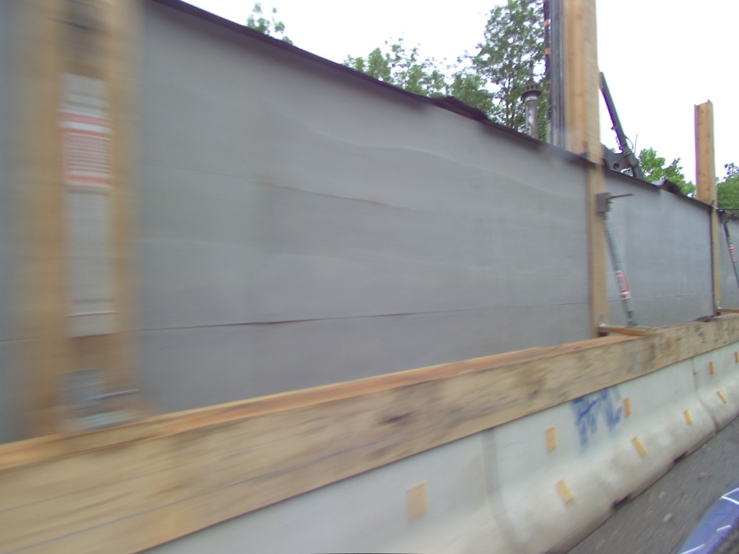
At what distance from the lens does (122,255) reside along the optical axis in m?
1.72

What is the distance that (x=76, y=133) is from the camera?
162 centimetres

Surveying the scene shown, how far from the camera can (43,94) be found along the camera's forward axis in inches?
60.9

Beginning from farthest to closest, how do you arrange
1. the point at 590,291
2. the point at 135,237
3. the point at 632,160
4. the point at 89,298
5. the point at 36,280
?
1. the point at 632,160
2. the point at 590,291
3. the point at 135,237
4. the point at 89,298
5. the point at 36,280

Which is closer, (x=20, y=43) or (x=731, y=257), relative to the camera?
(x=20, y=43)

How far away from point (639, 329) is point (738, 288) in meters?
4.34

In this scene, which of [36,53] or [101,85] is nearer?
[36,53]

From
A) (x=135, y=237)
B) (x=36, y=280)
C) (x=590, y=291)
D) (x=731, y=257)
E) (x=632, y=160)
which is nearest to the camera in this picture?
(x=36, y=280)

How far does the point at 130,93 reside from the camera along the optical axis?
173 cm

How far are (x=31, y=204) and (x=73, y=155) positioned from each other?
22 cm

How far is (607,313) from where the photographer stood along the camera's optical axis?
4250 millimetres

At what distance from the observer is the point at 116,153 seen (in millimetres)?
1713

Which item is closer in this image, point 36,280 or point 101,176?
point 36,280

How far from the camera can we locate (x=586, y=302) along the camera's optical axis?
4055 millimetres

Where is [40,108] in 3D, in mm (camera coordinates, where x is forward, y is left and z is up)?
(1552, 1118, 551)

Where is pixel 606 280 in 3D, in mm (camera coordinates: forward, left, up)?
(4302, -2226, -35)

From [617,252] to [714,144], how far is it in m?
4.01

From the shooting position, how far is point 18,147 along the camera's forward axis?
1514 mm

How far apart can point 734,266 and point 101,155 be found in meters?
9.13

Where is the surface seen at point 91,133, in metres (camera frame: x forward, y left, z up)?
(1.54, 0.93, 0.47)

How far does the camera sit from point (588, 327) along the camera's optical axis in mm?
4084

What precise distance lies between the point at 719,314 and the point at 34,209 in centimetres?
700

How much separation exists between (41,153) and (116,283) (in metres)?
0.48
